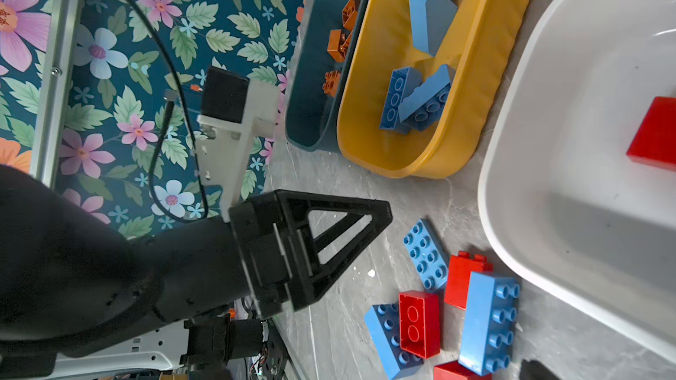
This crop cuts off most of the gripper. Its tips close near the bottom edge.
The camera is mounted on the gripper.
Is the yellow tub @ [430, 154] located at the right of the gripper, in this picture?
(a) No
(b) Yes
(b) Yes

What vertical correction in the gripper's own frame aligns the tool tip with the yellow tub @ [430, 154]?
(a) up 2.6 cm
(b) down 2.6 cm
(a) up 2.6 cm

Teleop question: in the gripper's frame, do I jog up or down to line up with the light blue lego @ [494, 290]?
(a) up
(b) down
(b) down

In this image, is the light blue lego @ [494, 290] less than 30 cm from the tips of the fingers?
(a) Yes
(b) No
(a) Yes

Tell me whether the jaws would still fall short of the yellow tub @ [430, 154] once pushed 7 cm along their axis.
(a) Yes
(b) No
(a) Yes

